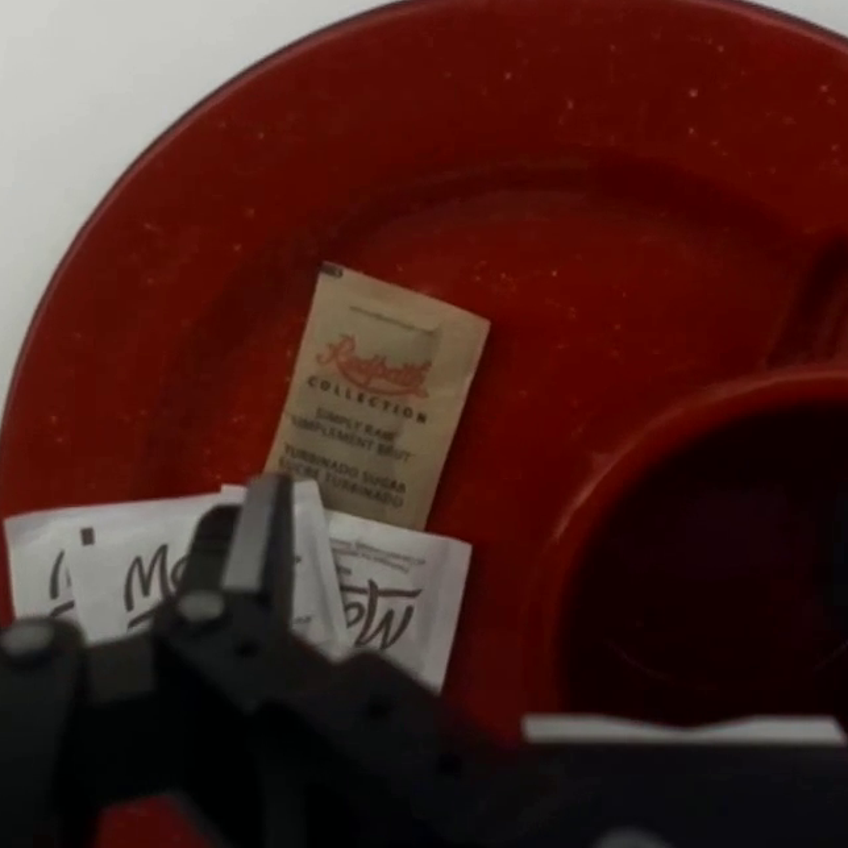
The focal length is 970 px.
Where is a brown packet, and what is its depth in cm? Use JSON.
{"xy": [390, 344], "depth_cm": 23.3}
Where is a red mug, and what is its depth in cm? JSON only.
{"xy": [682, 631], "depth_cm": 22.7}
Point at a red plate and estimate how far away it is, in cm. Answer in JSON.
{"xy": [577, 153], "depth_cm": 21.4}
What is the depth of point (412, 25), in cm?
20.5
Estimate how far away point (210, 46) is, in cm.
23.5
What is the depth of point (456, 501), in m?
0.239
